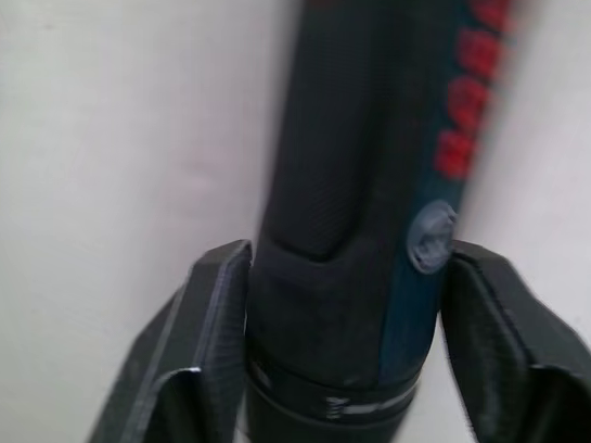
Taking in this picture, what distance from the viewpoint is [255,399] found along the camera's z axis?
9.0 centimetres

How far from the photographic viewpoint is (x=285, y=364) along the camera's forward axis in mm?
81

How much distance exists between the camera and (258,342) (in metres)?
0.09

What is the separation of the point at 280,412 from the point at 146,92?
0.268ft

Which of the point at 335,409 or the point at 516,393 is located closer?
the point at 516,393

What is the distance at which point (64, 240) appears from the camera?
13.2 centimetres

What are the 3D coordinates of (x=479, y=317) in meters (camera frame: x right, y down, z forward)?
(0.032, 0.017, 0.072)

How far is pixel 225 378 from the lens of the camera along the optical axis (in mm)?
69

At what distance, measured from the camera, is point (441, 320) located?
0.09 meters

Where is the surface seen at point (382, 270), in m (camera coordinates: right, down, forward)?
(0.015, 0.009, 0.072)

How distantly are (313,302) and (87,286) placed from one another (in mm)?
93

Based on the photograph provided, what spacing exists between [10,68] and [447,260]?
0.392ft

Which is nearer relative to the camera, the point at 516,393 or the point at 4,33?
the point at 516,393

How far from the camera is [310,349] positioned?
7.8cm

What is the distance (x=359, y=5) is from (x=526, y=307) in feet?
0.18

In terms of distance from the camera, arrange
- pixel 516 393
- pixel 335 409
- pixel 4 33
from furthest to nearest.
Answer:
pixel 4 33 → pixel 335 409 → pixel 516 393

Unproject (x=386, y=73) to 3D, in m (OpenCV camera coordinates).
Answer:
(0.014, -0.023, 0.064)

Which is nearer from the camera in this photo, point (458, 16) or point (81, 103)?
point (458, 16)

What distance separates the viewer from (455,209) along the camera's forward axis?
7.4 cm

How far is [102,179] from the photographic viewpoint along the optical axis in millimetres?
120

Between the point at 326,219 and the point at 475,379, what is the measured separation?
38mm

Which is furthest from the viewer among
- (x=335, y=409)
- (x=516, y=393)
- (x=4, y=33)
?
(x=4, y=33)

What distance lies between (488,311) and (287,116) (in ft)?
0.16
